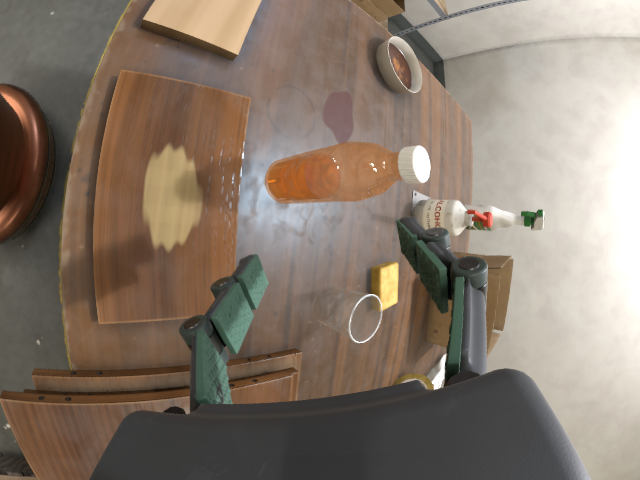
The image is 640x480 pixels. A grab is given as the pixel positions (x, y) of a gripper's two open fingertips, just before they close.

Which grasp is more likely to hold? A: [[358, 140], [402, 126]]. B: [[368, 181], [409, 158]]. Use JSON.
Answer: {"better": "B", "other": "slips"}

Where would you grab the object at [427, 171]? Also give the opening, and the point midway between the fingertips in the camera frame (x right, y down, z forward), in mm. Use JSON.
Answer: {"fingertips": [[386, 136], [394, 197]], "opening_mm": 52, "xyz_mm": [60, -62, 221]}

